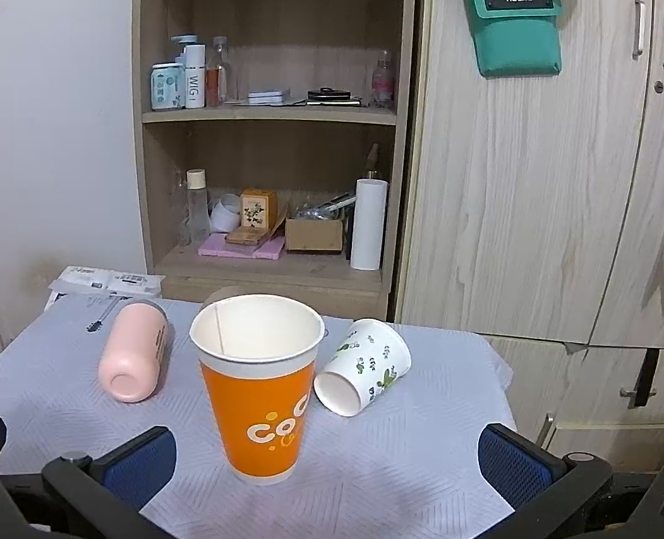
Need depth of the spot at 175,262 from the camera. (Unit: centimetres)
95.9 centimetres

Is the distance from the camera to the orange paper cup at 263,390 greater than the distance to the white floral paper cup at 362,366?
No

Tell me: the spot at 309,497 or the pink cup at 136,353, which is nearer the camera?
The spot at 309,497

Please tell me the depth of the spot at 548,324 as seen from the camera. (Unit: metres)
0.813 metres

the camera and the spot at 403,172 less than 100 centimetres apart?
Yes

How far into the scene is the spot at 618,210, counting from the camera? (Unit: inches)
28.0 inches

